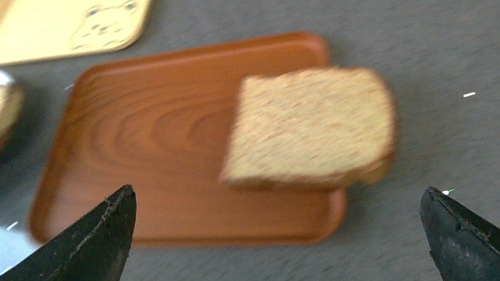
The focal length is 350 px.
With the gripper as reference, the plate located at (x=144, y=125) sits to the left.
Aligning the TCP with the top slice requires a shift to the right.
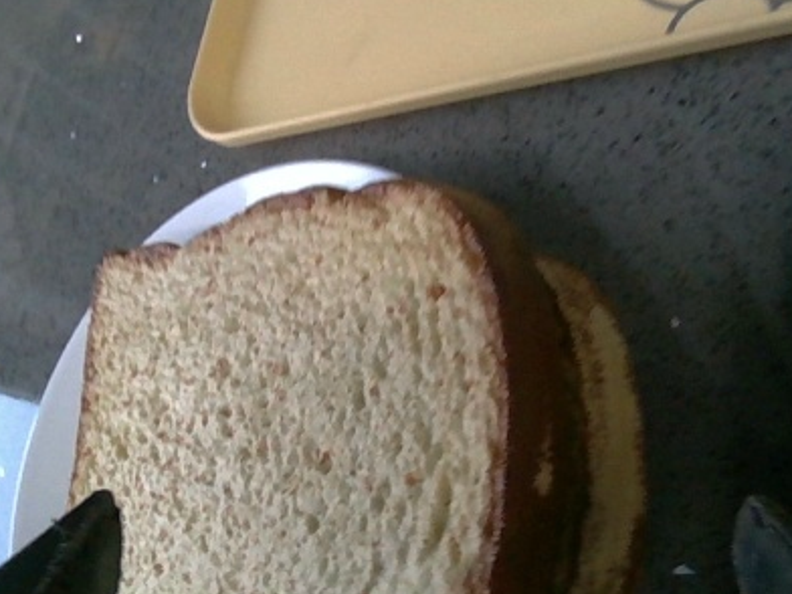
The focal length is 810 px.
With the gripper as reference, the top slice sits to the left.
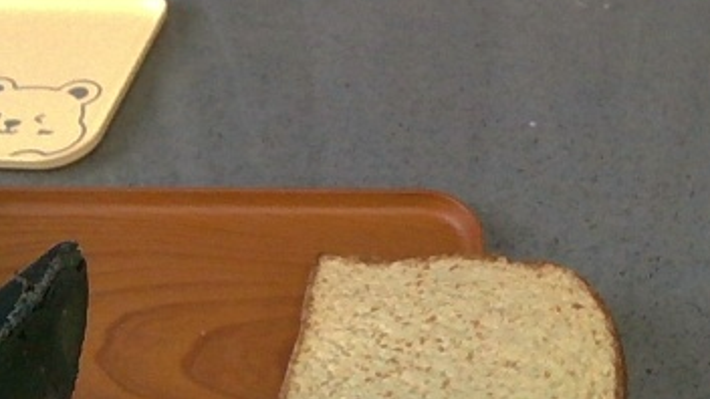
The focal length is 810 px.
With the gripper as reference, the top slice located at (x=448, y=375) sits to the right.
